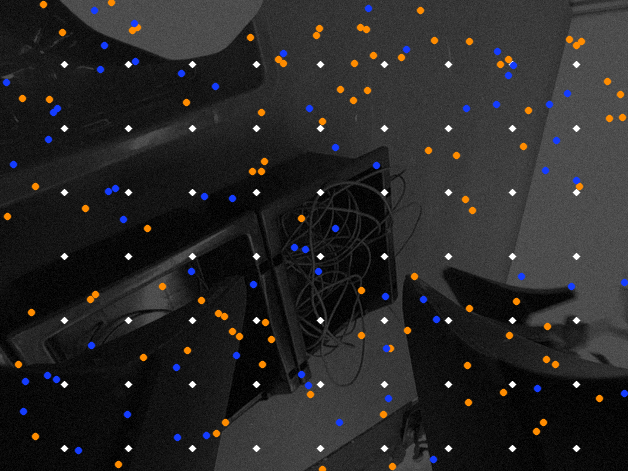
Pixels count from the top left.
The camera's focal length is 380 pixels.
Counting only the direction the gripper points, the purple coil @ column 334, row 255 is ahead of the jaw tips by 11.9cm.
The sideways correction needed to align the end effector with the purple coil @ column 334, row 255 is 1.1cm right.
